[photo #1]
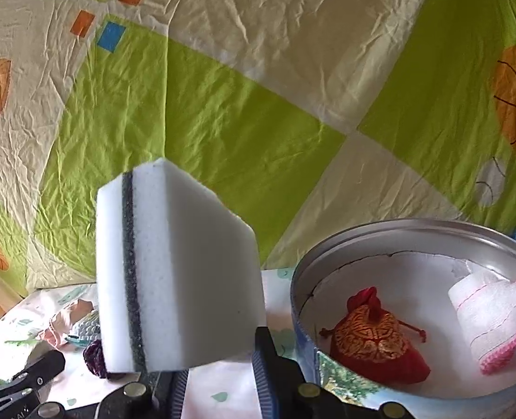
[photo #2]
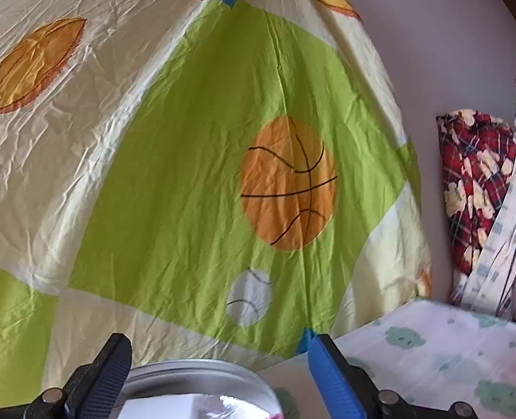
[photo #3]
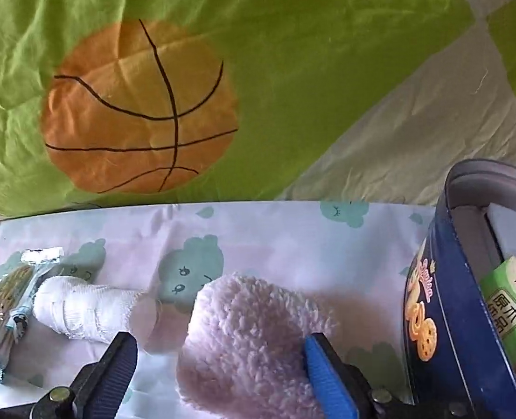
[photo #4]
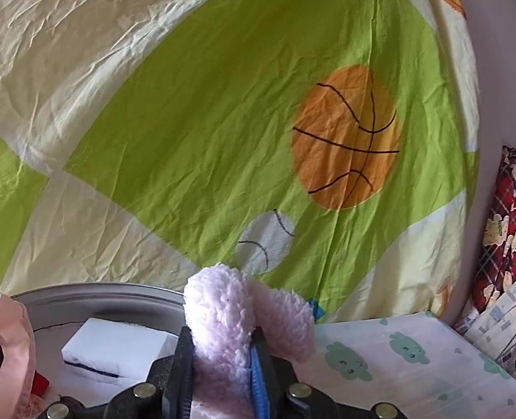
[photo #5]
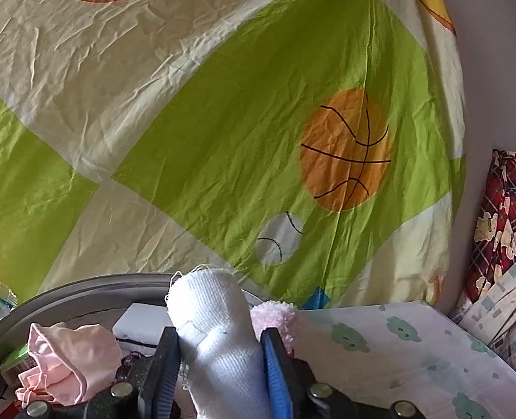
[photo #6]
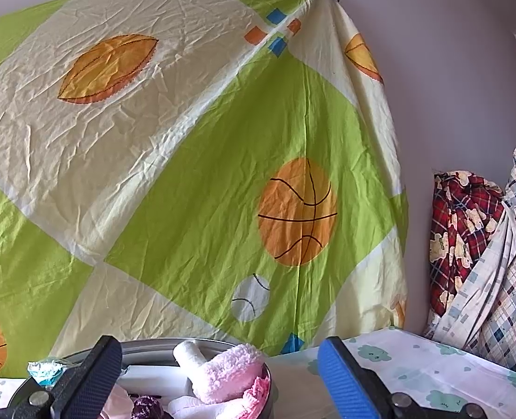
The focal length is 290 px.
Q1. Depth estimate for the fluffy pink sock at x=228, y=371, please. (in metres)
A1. 0.224

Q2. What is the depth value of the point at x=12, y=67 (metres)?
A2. 0.290

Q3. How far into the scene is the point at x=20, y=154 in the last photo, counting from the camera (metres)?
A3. 0.293

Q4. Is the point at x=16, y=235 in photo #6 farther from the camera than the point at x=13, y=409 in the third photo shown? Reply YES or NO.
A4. YES.

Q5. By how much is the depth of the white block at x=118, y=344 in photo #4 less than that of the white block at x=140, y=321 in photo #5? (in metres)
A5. 0.065

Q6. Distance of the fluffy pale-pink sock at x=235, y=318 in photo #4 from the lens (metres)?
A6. 0.104

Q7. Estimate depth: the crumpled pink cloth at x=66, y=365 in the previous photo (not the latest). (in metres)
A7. 0.134

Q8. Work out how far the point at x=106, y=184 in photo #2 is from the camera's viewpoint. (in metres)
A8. 0.273

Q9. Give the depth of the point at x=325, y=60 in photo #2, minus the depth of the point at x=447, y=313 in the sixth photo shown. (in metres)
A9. -0.104

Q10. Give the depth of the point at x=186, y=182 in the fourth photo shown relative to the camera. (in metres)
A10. 0.273

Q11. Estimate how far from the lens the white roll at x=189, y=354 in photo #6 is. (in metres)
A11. 0.311

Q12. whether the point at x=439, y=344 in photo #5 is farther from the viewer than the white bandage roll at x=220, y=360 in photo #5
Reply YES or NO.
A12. YES.

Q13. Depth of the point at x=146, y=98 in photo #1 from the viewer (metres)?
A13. 0.324

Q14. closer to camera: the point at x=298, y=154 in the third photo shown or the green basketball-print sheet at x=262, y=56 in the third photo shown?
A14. green basketball-print sheet at x=262, y=56 in the third photo shown

